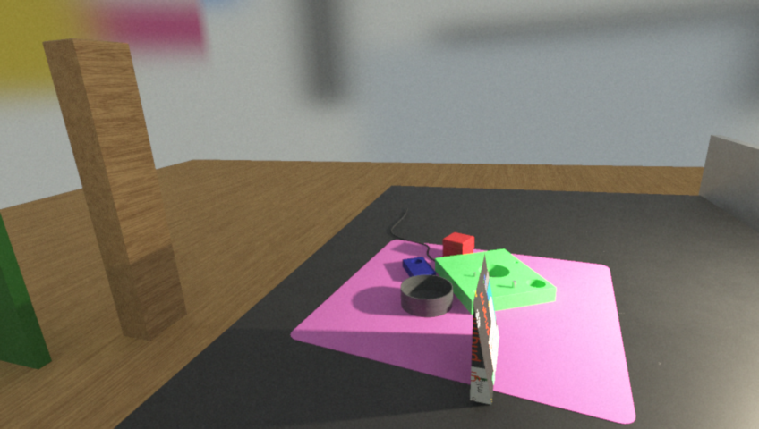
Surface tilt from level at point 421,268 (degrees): 2°
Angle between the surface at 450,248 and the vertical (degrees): 0°
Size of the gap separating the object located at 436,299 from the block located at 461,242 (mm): 108 mm
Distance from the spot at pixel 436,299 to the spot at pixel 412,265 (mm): 135 mm
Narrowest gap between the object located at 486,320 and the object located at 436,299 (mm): 62 mm
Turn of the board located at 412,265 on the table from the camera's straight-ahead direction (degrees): 12°
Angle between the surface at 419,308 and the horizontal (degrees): 90°
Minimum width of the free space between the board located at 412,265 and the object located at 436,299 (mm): 26 mm
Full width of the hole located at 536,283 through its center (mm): 26 mm
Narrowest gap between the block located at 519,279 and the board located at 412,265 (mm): 10 mm
